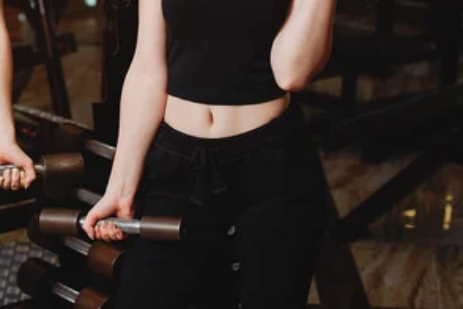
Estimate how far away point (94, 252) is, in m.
2.188
